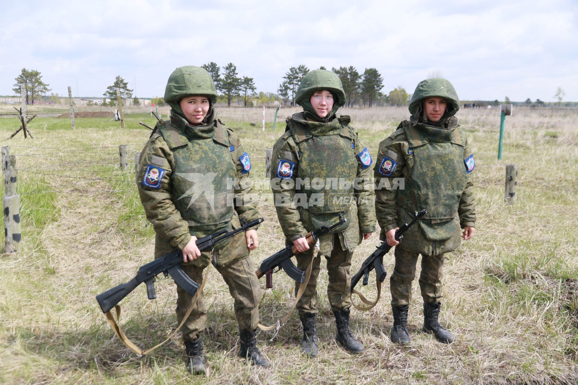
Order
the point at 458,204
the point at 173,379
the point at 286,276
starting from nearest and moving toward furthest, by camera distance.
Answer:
the point at 173,379, the point at 458,204, the point at 286,276

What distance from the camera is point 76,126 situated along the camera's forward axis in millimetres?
19500

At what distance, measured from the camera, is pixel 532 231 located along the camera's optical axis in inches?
209

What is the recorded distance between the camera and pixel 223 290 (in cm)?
400

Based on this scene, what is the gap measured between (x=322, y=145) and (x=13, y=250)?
417 centimetres

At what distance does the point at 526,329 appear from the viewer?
328 cm

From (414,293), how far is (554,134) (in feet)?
48.2

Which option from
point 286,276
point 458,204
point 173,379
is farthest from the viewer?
point 286,276

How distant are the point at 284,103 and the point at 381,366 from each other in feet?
219

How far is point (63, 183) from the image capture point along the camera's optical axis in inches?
275

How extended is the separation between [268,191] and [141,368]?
4759mm

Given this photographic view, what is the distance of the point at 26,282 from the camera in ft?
13.2

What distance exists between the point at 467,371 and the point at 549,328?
998mm

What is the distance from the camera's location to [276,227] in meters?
5.95

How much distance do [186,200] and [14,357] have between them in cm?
174

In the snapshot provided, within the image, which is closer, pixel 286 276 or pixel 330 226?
pixel 330 226

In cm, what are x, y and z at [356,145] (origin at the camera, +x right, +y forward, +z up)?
(52, 294, 36)

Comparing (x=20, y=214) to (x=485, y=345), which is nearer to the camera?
(x=485, y=345)

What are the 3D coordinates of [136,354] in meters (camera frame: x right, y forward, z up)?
(-1.21, 3.00, -1.28)

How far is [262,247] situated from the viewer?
5.18 metres

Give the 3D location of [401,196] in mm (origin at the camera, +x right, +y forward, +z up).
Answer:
(901, 3051, -35)

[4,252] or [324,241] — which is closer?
[324,241]

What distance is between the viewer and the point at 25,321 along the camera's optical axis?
326 cm
